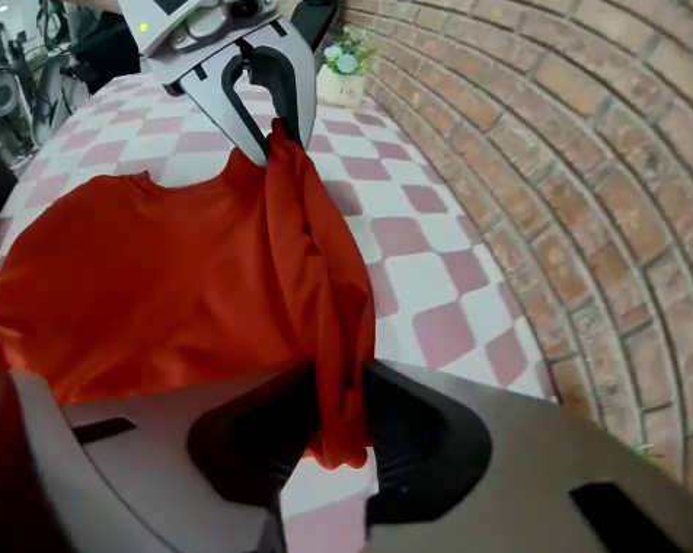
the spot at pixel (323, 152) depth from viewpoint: 33.2 cm
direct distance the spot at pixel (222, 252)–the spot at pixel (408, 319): 19.8 cm
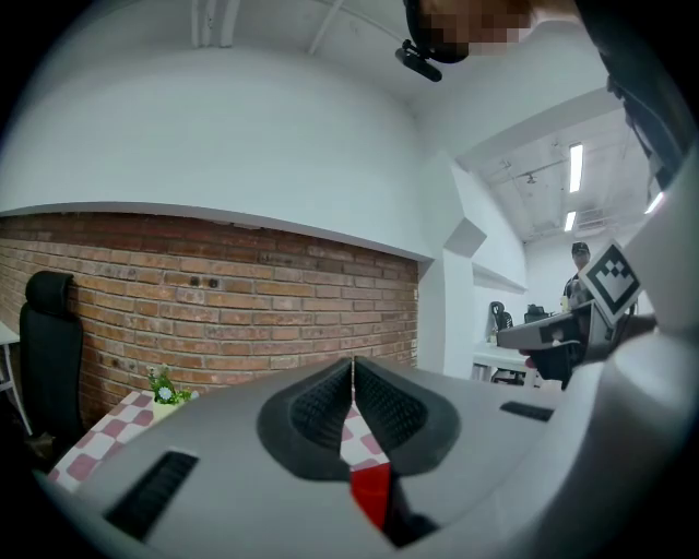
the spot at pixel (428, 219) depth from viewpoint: 94.8 cm
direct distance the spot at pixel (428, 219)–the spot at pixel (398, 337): 74.0 cm
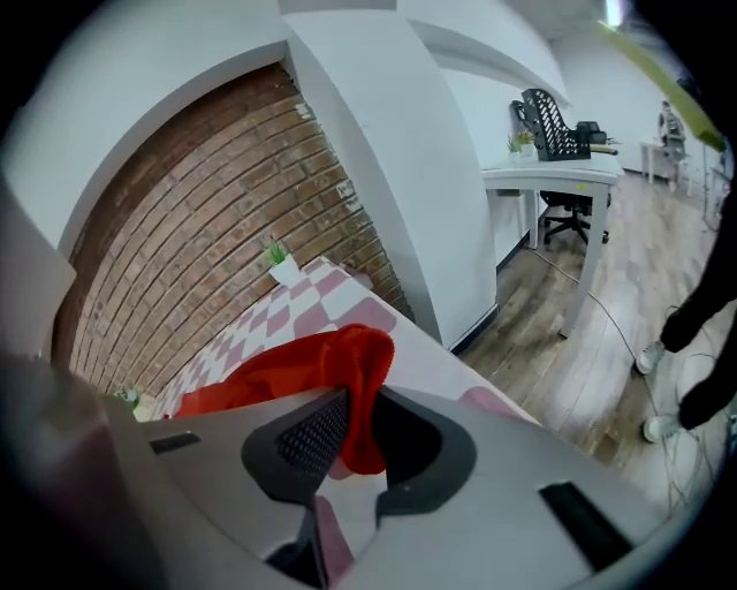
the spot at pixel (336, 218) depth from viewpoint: 56.1 cm
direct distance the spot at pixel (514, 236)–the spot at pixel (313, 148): 143.5 cm
